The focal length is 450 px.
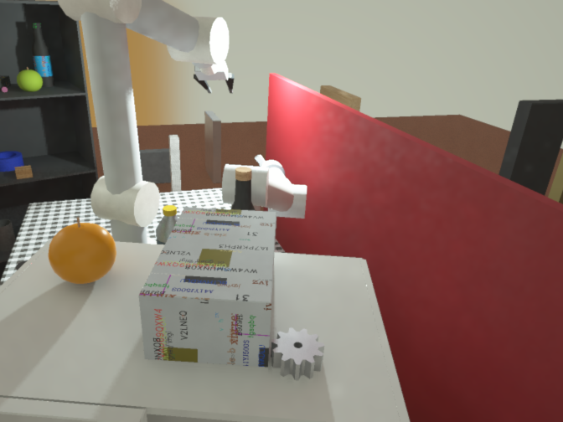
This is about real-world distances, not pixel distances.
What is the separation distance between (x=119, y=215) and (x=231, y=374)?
68.4cm

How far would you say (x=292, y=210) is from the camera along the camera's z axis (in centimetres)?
106.0

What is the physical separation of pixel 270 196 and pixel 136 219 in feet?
0.96

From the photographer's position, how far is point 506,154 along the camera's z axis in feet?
6.31

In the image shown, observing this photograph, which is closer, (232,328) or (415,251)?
(232,328)

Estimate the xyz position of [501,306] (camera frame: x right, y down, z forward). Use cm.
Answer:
(29.6, 13.0, 61.1)

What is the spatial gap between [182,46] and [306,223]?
55.9 centimetres

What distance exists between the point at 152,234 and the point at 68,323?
2.634ft

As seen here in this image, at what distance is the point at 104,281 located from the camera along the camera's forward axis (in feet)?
1.53

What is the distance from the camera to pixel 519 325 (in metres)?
0.58

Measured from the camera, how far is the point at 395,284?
85.0 centimetres

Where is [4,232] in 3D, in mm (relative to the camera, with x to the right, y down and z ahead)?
(-1096, 85, 1727)

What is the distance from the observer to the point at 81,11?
789 millimetres

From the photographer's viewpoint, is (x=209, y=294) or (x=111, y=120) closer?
(x=209, y=294)

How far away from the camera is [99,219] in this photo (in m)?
1.25

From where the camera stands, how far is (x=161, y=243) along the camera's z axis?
0.95 metres

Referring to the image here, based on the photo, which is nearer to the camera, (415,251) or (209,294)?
(209,294)
